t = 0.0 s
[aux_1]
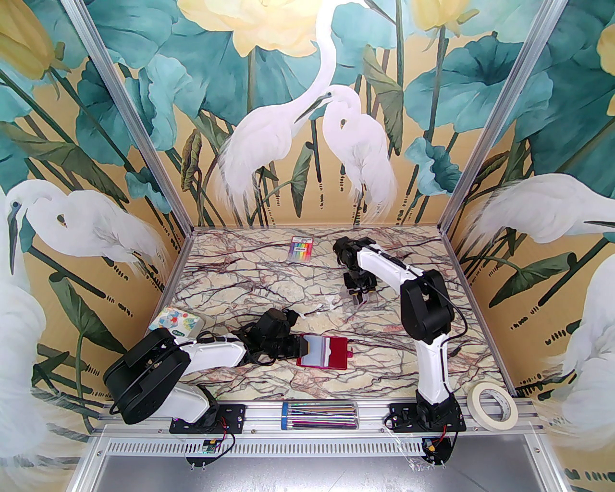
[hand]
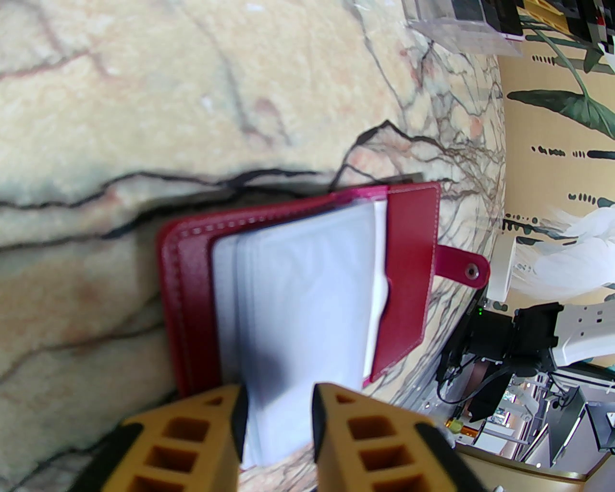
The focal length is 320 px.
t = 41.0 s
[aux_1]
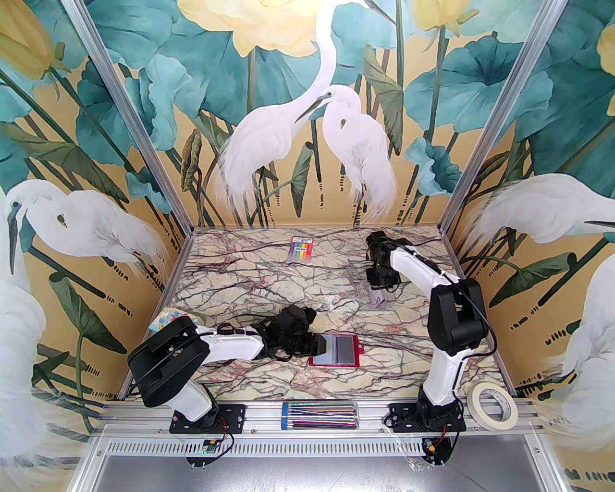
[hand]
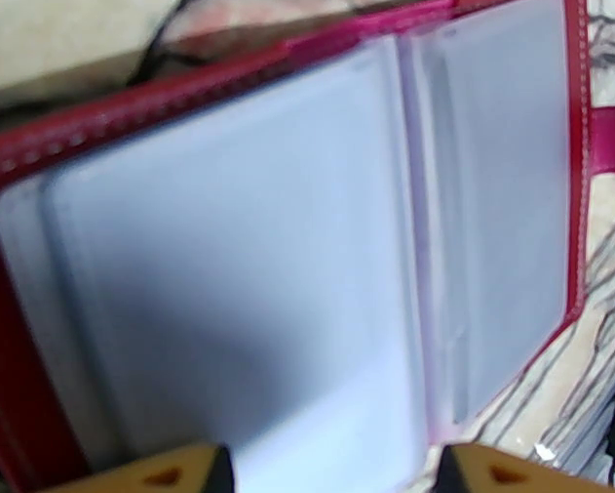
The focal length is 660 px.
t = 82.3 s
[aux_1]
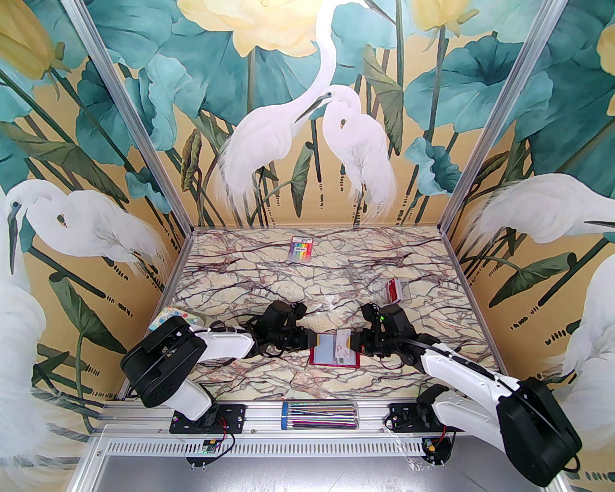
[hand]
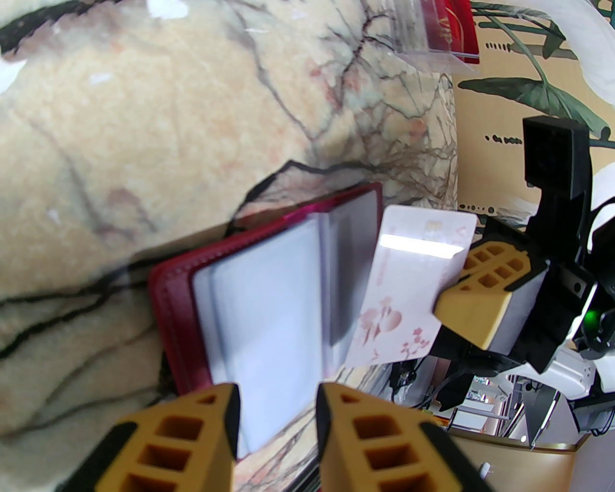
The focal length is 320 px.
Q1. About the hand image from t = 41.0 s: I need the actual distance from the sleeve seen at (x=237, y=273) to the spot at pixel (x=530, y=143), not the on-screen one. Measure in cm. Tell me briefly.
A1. I'd say 8.0 centimeters.

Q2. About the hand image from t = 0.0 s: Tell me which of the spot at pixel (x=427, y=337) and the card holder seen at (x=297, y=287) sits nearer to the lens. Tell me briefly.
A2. The card holder seen at (x=297, y=287) is the nearer one.

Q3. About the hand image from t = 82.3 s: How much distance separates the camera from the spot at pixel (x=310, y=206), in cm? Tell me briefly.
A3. Estimated at 13.7 centimeters.

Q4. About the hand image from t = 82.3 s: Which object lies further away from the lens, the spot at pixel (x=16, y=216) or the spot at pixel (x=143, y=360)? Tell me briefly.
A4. The spot at pixel (x=143, y=360) is the farther one.

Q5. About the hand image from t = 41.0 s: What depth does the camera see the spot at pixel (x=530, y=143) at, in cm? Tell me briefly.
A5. 13.7 centimeters, roughly.

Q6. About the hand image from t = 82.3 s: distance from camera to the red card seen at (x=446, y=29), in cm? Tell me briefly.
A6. The camera is 20.8 centimeters from the red card seen at (x=446, y=29).

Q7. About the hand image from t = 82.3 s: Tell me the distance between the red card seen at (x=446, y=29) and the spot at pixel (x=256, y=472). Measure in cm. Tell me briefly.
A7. ~36.2 centimeters

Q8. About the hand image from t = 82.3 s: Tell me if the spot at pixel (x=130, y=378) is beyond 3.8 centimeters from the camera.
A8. Yep

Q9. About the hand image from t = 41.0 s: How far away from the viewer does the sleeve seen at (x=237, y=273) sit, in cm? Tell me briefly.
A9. Roughly 9.0 centimeters from the viewpoint.

